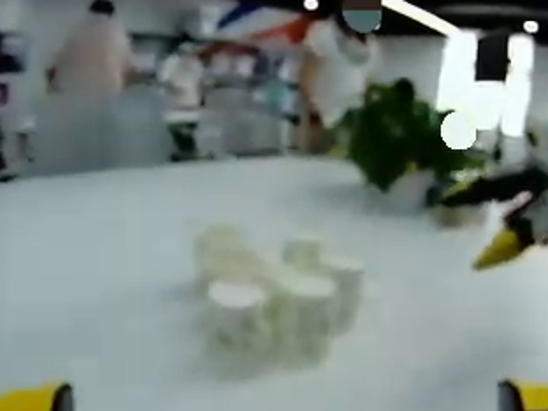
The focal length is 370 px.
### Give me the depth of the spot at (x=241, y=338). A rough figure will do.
About 32 centimeters.

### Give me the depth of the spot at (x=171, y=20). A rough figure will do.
About 466 centimeters.

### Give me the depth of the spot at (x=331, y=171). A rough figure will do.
About 132 centimeters.

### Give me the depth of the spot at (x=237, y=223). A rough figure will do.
About 73 centimeters.

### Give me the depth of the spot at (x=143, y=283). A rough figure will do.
About 48 centimeters.

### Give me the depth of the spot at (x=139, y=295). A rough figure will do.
About 45 centimeters.

